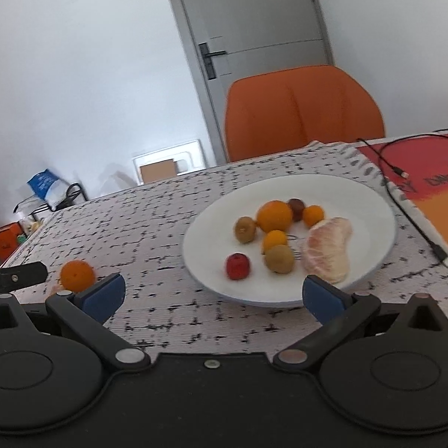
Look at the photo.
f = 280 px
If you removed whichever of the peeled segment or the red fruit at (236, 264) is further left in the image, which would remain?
The peeled segment
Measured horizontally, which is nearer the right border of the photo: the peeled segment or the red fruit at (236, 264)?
The peeled segment
